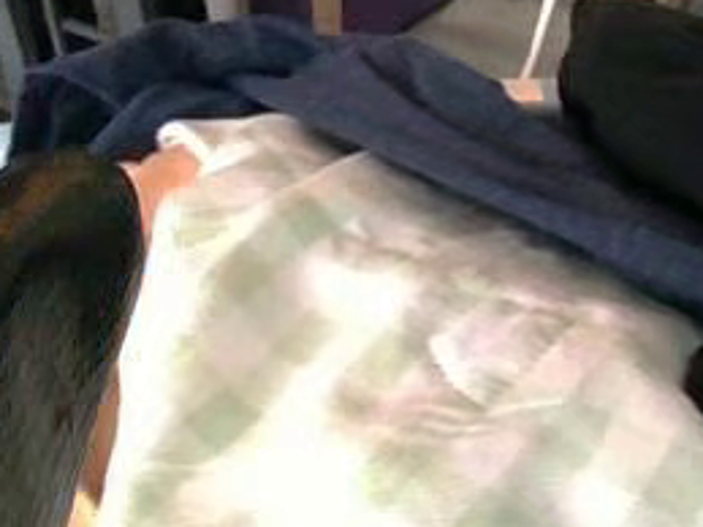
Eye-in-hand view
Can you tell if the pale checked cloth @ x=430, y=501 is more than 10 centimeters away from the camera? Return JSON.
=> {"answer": true}
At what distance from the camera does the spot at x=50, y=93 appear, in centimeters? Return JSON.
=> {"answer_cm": 34.5}
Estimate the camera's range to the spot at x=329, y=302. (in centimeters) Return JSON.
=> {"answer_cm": 25.0}
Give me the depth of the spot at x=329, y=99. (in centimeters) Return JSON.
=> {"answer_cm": 32.0}
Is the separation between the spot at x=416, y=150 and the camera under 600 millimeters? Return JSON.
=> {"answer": true}
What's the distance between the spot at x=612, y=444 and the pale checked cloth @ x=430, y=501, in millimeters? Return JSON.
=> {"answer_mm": 35}
